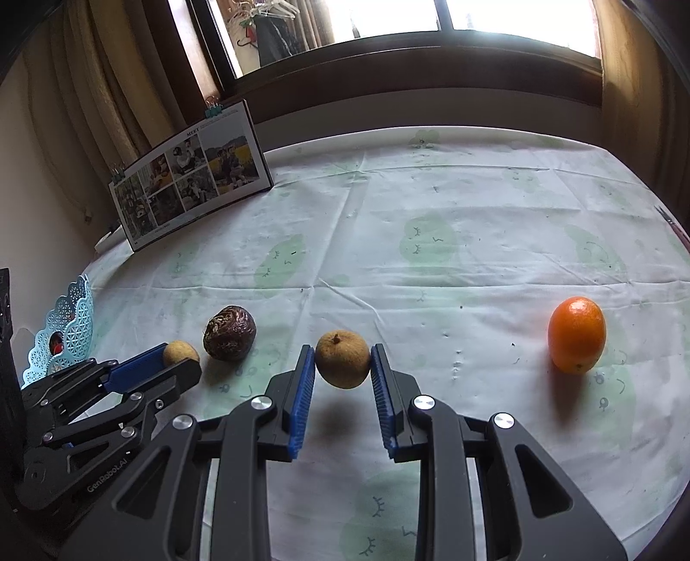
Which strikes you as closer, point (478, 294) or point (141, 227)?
point (478, 294)

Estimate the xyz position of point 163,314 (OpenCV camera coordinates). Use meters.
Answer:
(-0.178, 0.029, 0.220)

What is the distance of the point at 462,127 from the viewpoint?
315 mm

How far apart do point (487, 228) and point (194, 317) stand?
0.842 ft

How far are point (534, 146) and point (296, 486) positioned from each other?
18.34 inches

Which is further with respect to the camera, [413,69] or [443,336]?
[413,69]

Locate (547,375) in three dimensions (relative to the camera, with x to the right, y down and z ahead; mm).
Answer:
(109, 48, 104)

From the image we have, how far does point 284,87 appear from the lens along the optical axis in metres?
0.556

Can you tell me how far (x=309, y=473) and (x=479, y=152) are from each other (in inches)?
14.92

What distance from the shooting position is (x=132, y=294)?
0.271 meters

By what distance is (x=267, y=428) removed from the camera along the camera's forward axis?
0.224 ft

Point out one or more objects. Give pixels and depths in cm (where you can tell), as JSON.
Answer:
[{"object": "stem nub", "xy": [336, 338], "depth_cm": 11.7}, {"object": "tablecloth", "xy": [431, 268], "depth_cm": 17.7}, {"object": "orange fruit", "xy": [577, 339]}]

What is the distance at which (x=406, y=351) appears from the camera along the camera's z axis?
14.0cm

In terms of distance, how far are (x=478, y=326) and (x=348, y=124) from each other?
0.637 m

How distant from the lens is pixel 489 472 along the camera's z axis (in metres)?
0.053

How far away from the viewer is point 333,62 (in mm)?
488

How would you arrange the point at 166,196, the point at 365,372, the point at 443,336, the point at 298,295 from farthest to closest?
the point at 166,196, the point at 298,295, the point at 443,336, the point at 365,372

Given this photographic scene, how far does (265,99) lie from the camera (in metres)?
0.586
